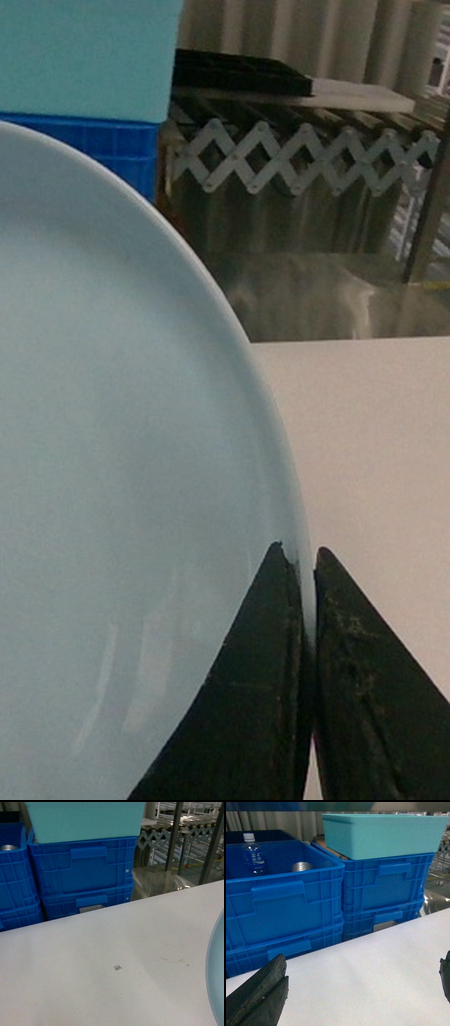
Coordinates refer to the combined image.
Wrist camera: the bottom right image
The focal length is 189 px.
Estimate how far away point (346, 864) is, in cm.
48.3
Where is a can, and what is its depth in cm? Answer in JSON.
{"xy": [302, 866], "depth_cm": 59.5}
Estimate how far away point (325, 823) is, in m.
0.59
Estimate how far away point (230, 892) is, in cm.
35.3
